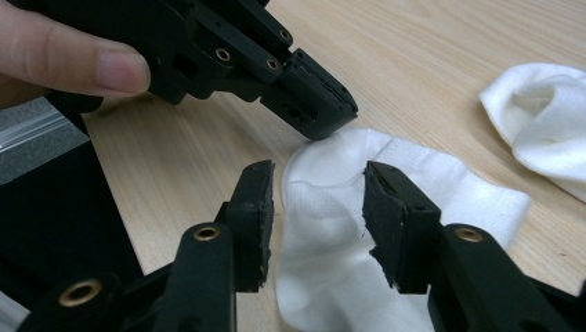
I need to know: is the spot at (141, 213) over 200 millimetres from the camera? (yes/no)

no

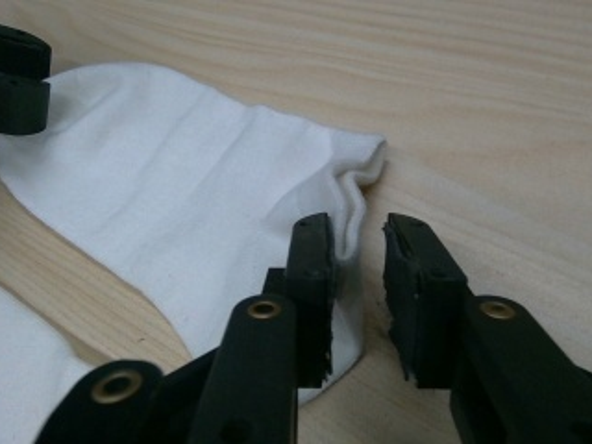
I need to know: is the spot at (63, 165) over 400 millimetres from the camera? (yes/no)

no

